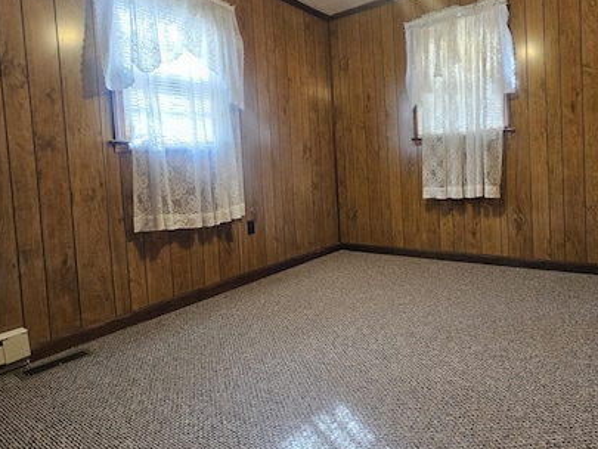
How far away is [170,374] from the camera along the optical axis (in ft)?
6.00

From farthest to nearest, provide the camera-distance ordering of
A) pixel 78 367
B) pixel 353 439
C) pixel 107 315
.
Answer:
pixel 107 315
pixel 78 367
pixel 353 439

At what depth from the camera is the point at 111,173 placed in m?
2.36

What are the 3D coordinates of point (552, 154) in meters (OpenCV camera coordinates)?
(1.87, -0.51, 2.58)

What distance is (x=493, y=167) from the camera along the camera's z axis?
281cm

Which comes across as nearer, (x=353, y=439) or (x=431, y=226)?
(x=353, y=439)

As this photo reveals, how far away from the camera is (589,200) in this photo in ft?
8.12

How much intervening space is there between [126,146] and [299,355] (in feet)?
4.99

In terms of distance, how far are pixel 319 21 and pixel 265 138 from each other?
139 centimetres

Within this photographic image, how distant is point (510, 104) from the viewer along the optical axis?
270 cm

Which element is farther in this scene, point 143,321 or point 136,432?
point 143,321

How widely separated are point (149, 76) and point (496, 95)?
7.78 ft

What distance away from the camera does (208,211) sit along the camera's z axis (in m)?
2.75

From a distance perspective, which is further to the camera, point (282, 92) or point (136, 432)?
point (282, 92)

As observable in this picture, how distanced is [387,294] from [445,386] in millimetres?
1107

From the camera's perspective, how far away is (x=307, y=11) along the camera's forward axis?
11.5 feet

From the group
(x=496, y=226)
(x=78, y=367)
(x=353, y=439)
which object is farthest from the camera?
(x=496, y=226)

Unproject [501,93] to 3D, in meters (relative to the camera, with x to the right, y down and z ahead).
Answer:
(1.53, -0.99, 2.66)

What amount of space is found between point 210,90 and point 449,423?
2.37m

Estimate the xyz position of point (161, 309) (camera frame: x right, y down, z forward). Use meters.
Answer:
(-0.80, 0.49, 2.61)

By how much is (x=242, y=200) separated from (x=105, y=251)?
3.12ft

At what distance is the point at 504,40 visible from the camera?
259 centimetres

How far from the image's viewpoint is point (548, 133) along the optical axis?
257cm
